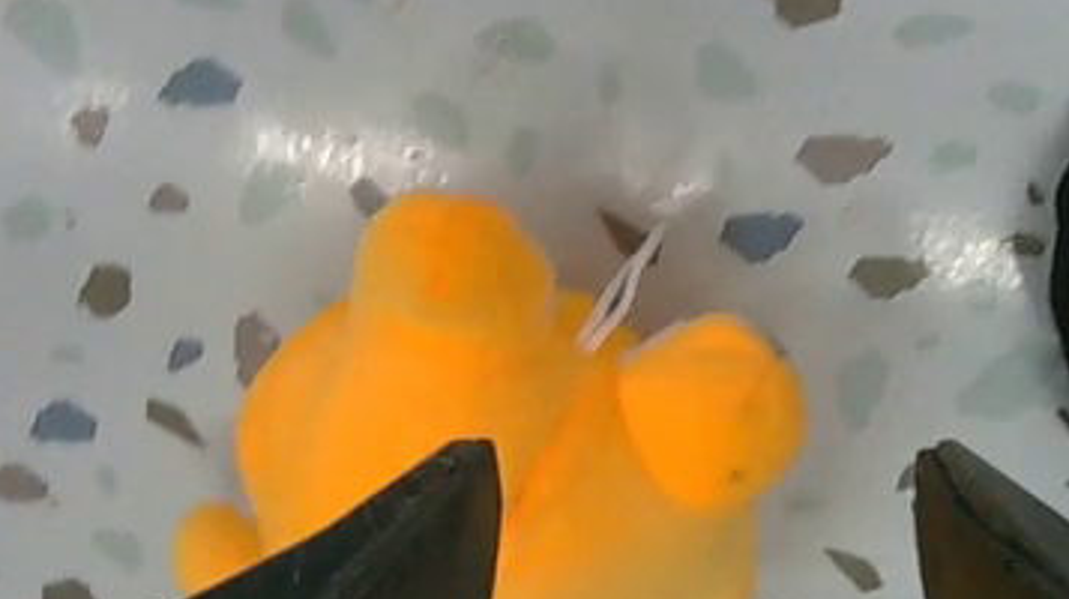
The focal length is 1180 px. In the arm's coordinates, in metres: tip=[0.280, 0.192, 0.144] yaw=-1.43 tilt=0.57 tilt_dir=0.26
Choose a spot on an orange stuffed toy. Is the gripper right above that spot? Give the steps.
Orange stuffed toy: at (639, 450)
Where the gripper would land: (749, 223)
Offset right in the image ≈ -0.018 m
Offset up in the image ≈ -0.029 m
Image right, in the arm's axes = (cos(yaw), sin(yaw)) = (cos(-1.43), sin(-1.43)) = (0.140, -0.990)
Image up, in the arm's axes = (-sin(yaw), cos(yaw)) = (0.990, 0.140)
Move = offset right · image right + offset up · image up = -0.018 · (0.140, -0.990) + (-0.029) · (0.990, 0.140) = (-0.031, 0.014) m
Goal = tip + move = (0.280, 0.192) + (-0.031, 0.014) = (0.249, 0.206) m
Length of the move = √((-0.031)² + 0.014²) = 0.034 m
Lined up (within 0.02 m)? 0.034 ≥ 0.02, so no
